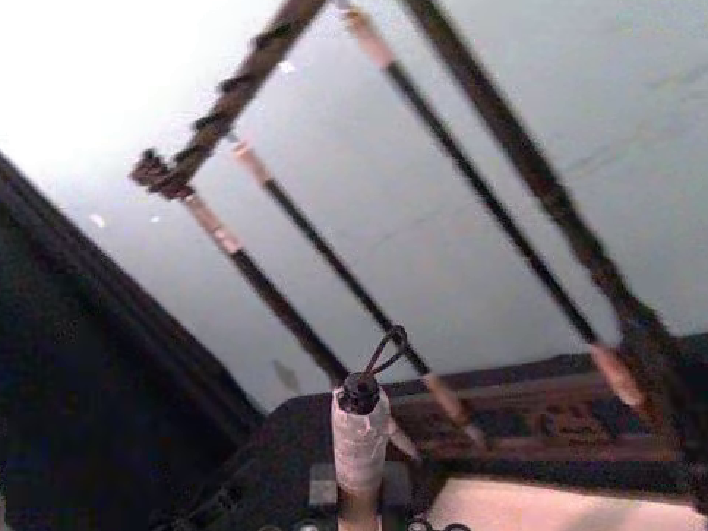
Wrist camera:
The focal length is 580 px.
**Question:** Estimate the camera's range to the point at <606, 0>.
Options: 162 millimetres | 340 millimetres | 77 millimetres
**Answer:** 340 millimetres

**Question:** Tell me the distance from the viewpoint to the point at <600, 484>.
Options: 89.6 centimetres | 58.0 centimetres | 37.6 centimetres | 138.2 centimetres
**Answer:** 37.6 centimetres

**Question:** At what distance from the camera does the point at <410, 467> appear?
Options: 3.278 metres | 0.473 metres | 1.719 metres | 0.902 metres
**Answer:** 0.473 metres

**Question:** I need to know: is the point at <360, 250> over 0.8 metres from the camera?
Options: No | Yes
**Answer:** No

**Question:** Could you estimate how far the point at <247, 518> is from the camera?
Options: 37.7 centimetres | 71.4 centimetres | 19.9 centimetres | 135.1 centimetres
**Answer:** 71.4 centimetres

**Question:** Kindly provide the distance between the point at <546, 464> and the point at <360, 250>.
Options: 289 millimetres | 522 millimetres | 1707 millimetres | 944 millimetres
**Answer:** 289 millimetres

